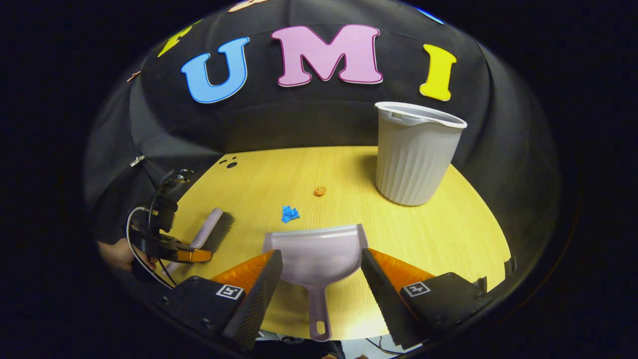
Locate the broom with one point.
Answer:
(213,233)

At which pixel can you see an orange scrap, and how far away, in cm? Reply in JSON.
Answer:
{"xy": [320, 191], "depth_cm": 41.8}

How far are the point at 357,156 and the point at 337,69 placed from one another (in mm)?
377

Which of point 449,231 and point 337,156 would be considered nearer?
point 449,231

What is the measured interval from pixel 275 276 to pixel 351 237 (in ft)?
0.712

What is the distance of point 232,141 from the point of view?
623 mm

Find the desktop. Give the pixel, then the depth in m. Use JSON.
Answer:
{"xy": [448, 235], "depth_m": 0.263}

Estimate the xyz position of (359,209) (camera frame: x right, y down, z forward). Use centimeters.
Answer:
(9.5, 7.2, 37.4)

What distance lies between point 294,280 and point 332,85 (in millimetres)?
617

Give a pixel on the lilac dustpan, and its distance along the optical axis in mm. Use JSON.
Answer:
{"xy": [315, 252], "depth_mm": 283}

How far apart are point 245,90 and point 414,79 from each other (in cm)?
62.1

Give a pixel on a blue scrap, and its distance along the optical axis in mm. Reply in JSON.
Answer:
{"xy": [289, 214], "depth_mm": 358}

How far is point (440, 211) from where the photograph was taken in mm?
326

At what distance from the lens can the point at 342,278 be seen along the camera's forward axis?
0.232 m

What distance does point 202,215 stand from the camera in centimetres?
38.9

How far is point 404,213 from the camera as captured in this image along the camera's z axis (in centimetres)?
34.2

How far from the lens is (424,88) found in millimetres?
391

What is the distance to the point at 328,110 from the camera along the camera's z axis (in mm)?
522

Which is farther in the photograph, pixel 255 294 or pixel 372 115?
pixel 372 115

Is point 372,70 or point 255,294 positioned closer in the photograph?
point 255,294

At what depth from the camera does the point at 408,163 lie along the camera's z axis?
0.280m

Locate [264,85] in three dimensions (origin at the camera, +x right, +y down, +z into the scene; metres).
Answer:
(-0.196, -0.392, 0.437)

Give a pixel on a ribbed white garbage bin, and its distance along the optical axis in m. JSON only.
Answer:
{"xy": [416, 154], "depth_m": 0.257}
